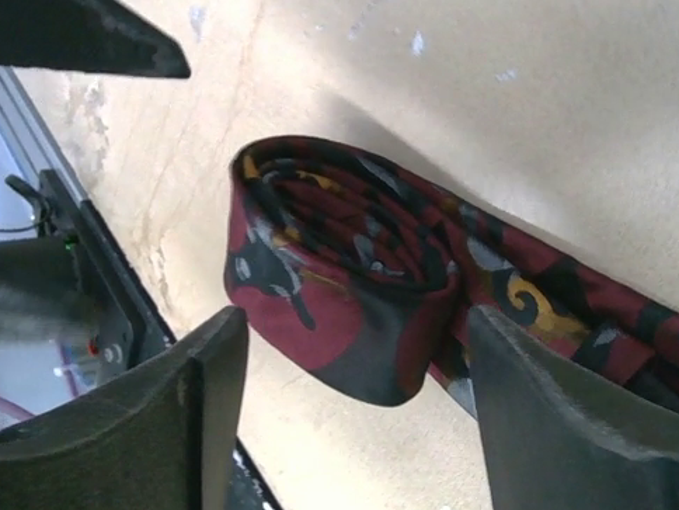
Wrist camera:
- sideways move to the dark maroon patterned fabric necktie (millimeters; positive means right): +8
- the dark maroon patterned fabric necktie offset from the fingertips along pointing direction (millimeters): 45
